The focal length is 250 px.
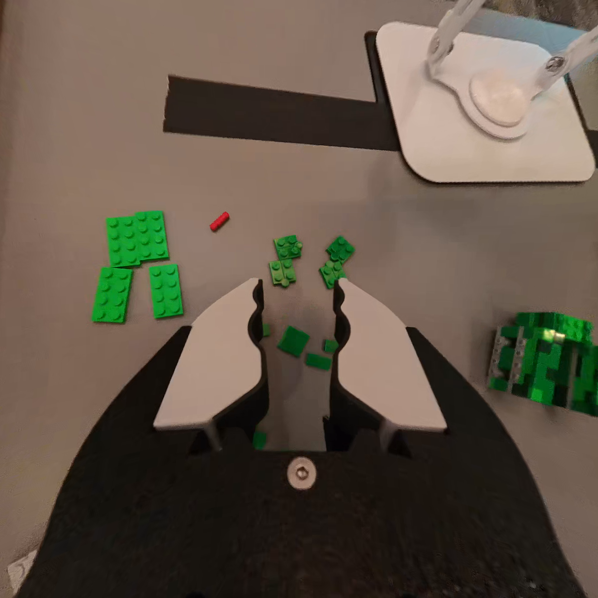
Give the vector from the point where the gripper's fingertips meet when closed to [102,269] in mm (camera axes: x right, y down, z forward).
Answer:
(-116, -9, 4)

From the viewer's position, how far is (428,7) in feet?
0.853

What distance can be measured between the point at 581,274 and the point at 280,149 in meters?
0.295

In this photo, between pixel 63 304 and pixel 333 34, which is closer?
pixel 63 304

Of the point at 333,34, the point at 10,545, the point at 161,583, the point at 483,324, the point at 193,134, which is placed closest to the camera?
the point at 161,583

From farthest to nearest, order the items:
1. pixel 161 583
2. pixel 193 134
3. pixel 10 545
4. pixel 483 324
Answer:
pixel 483 324 → pixel 193 134 → pixel 10 545 → pixel 161 583

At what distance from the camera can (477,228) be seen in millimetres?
218

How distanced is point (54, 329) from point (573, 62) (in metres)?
0.474

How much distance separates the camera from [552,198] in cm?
24.5

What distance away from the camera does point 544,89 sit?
0.259 m

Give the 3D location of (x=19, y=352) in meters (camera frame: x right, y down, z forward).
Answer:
(-0.150, 0.029, 0.135)

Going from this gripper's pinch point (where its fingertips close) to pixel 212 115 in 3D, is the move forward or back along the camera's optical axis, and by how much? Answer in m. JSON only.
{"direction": "forward", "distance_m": 0.042}

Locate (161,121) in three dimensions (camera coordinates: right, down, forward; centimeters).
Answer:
(-9.7, -12.5, 17.7)

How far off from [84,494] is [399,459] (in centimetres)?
6.3

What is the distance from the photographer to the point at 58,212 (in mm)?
152

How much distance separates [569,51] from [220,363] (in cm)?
41.2

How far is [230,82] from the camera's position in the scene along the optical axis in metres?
0.195

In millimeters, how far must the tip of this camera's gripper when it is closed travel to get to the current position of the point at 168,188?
113

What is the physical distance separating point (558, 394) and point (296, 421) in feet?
0.658

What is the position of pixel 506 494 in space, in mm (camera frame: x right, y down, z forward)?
(42, 39, 50)

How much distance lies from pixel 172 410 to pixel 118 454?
0.043 ft

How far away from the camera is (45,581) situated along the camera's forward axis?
0.132ft

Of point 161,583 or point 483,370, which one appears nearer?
point 161,583

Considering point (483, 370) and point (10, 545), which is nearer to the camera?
point (10, 545)

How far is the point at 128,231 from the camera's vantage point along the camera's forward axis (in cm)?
15.4

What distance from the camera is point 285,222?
0.182m

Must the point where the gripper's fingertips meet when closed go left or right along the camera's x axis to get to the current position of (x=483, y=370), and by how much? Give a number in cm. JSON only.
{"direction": "right", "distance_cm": 14.2}
